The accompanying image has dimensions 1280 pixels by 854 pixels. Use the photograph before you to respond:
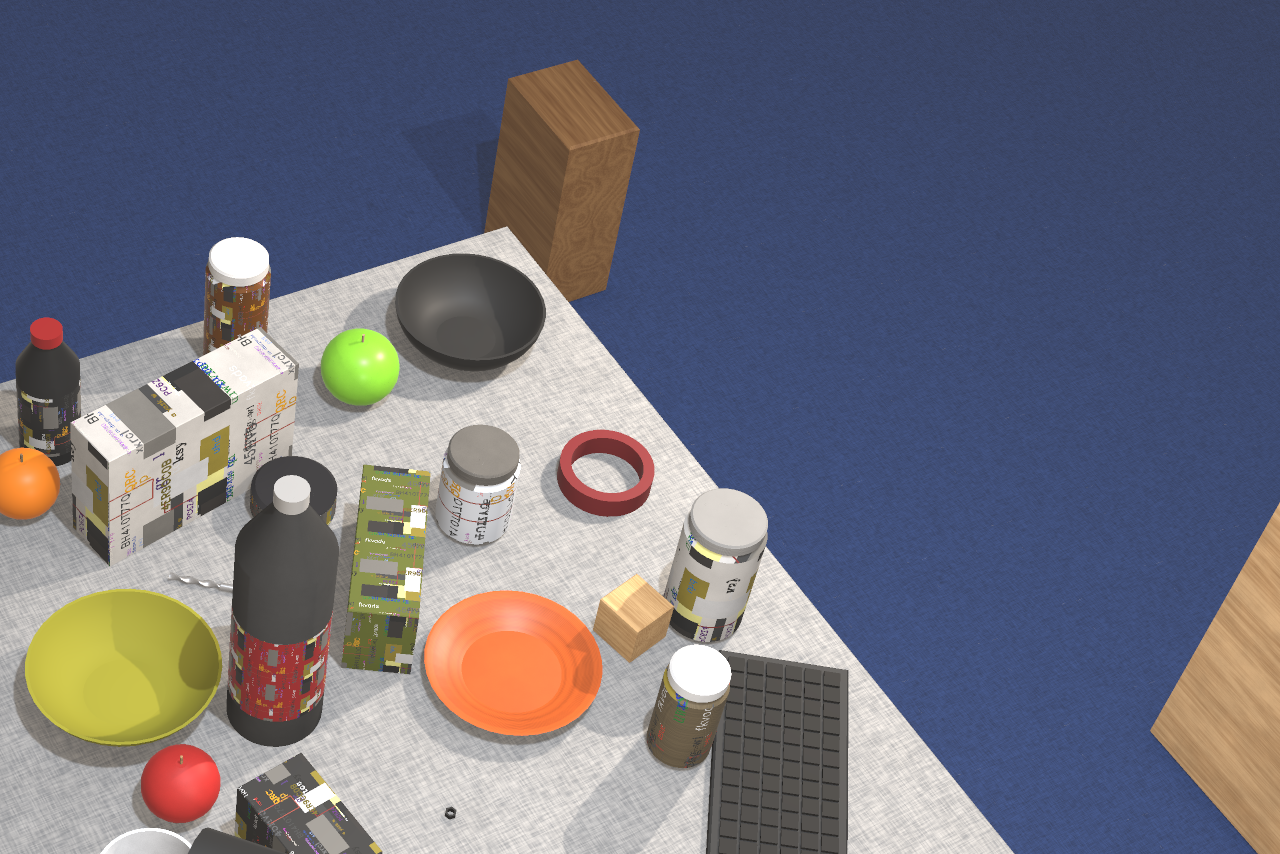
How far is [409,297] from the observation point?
8.042 feet

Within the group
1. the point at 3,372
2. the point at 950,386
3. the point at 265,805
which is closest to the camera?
the point at 265,805

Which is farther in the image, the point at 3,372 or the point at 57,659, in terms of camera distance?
the point at 3,372

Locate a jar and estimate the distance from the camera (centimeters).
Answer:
(689, 706), 205.3 centimeters

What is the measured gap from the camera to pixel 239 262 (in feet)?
7.462

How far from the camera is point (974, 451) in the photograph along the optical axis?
369.9 centimetres

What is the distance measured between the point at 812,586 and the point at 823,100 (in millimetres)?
1187

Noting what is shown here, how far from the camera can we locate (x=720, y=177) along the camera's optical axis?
4061mm

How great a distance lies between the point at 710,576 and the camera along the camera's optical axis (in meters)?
2.156

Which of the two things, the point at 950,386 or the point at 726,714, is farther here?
the point at 950,386

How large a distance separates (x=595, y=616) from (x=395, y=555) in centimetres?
22.3

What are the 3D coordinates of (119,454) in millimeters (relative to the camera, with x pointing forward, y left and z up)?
(2075, 477, -25)

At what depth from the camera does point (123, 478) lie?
6.889 feet

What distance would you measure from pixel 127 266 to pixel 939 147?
1.520 m

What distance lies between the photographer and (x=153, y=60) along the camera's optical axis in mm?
4022

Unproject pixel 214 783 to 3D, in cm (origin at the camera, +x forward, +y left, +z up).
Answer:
(197.9, 37.2, -31.2)

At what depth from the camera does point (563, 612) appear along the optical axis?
7.240ft

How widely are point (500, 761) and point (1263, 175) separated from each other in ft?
8.893
